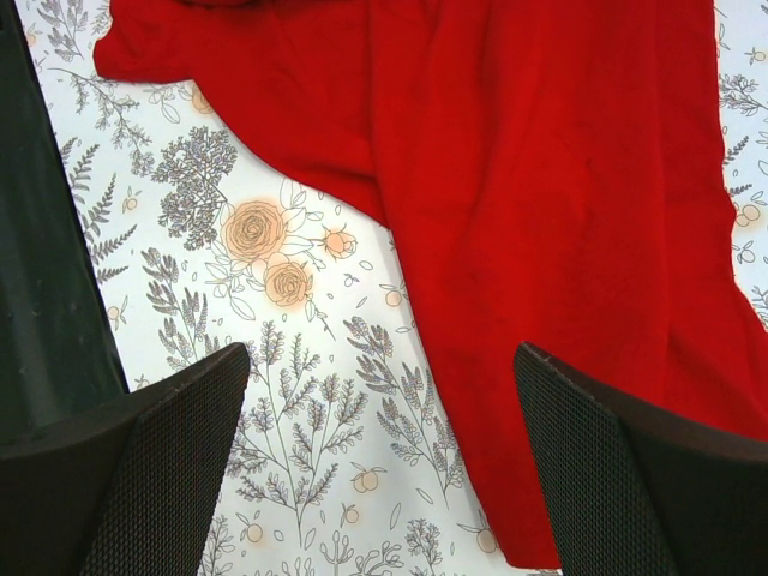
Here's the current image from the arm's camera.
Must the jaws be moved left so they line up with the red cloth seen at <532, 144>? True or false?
false
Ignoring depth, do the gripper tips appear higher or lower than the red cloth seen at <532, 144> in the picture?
lower
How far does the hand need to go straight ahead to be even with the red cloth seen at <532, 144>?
14.1 cm
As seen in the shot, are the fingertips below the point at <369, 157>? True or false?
true
